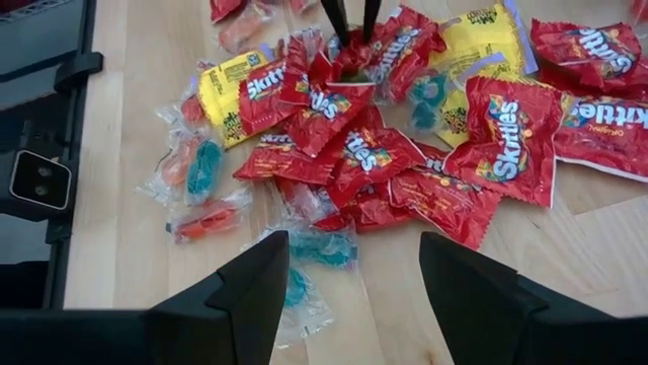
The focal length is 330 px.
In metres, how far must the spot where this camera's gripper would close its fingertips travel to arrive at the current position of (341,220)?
0.111

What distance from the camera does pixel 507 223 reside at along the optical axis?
214 mm

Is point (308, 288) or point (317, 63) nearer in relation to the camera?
point (308, 288)

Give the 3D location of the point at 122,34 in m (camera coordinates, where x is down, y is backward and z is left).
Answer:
(-0.172, -0.371, 0.233)

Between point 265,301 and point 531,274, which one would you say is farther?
point 531,274

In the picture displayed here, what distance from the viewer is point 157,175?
0.270 m

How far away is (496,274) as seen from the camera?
0.074 meters

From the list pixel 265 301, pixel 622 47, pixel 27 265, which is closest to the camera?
pixel 265 301

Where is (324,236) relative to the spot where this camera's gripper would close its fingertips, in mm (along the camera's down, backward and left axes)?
(15, -106, 11)

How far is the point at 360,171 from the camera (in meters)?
0.225

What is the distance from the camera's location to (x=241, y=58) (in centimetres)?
29.0

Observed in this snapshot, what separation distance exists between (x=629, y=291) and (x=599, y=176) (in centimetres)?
7.2

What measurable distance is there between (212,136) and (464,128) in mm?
202

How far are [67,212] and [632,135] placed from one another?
43.1 centimetres

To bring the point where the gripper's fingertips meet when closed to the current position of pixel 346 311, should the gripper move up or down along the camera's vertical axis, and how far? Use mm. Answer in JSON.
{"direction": "down", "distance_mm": 63}

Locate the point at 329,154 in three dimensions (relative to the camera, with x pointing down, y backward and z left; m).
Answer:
(-0.022, -0.232, -0.003)

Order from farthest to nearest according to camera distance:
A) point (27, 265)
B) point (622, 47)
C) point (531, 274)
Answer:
point (27, 265)
point (622, 47)
point (531, 274)

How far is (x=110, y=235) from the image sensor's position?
0.885 feet

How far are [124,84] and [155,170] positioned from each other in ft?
0.421

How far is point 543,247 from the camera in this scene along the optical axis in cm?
20.4

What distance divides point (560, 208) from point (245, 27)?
0.311 m

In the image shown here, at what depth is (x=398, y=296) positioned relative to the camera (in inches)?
8.25

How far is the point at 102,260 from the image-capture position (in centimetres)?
26.3

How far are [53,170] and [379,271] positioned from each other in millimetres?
282

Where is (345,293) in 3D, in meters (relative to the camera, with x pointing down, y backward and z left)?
(0.071, -0.217, -0.014)

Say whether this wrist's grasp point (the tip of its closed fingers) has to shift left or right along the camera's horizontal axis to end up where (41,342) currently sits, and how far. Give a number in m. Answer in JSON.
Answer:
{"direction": "left", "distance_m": 0.041}

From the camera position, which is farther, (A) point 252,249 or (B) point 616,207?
(B) point 616,207
